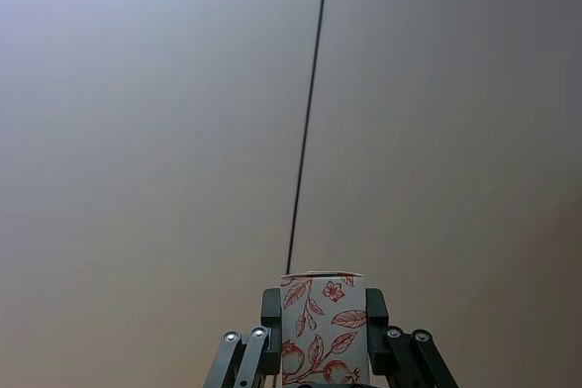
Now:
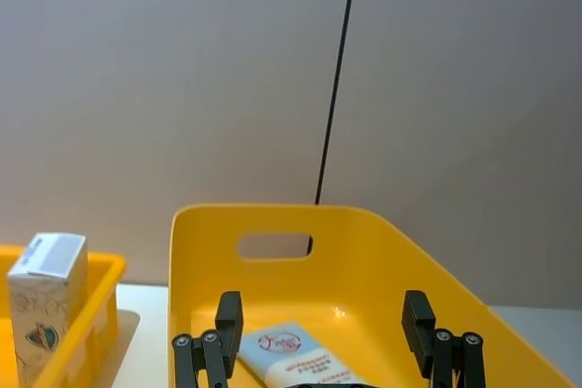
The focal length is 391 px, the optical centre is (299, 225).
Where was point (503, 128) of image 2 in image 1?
hidden
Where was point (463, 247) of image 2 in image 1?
out of view
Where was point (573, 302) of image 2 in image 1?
out of view
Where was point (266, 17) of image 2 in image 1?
[229, 267]
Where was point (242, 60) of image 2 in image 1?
[210, 298]
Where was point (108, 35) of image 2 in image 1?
[110, 282]
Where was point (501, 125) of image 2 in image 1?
hidden
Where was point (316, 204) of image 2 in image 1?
out of view
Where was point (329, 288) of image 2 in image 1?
out of view
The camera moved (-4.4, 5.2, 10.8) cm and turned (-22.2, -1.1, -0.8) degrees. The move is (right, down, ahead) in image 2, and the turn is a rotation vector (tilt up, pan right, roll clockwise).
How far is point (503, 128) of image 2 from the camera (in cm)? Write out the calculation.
In image 1: hidden, so can't triangulate
Depth by eye ≈ 39.0 cm
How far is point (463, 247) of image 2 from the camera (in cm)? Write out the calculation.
In image 1: out of view, so can't triangulate
Depth by eye ≈ 44.7 cm
